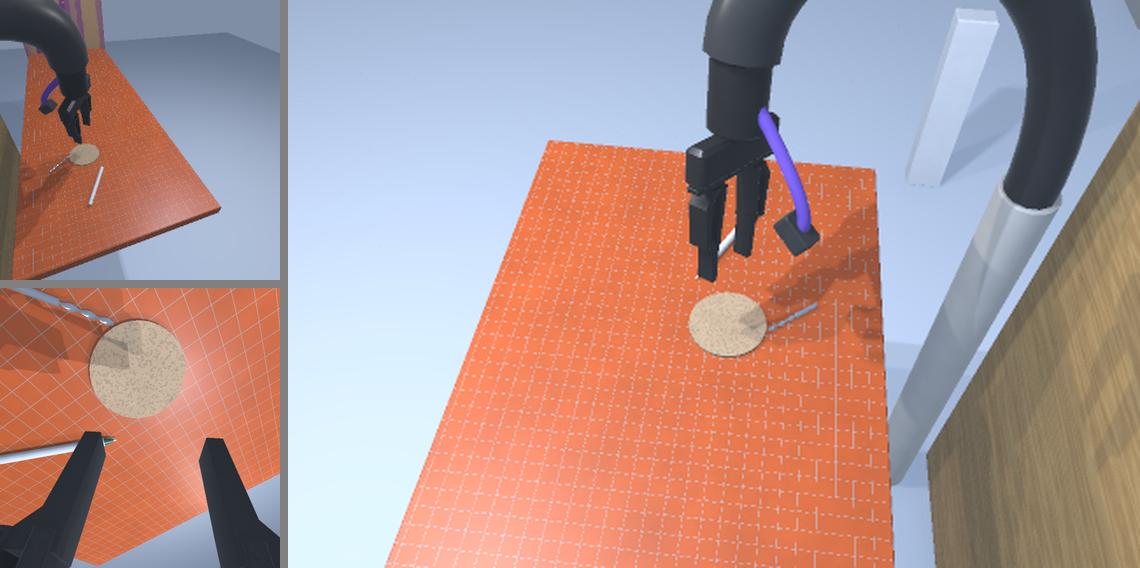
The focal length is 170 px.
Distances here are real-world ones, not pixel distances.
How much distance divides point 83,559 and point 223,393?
41.7 cm

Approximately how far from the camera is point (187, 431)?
228 mm

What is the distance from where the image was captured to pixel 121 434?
215 millimetres

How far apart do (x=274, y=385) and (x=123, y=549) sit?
0.408m

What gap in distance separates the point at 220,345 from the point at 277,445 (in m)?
0.203

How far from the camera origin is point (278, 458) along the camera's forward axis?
288mm

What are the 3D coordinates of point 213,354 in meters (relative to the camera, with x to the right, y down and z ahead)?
(0.077, -0.076, 0.178)

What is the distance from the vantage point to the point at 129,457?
0.237 meters

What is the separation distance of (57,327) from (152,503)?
0.280 meters

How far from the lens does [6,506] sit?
25.2 cm

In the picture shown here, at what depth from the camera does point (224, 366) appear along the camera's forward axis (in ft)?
0.612

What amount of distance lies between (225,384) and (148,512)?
25.0 cm

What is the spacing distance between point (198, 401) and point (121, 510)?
0.721 feet

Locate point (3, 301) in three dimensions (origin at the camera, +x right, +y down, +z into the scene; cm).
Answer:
(-10.1, -9.4, 13.6)

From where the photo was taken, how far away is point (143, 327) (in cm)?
15.3

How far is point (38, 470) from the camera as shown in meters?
0.226

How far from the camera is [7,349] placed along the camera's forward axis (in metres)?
0.152

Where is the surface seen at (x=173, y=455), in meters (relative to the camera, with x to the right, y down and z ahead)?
(0.048, 0.039, 0.247)
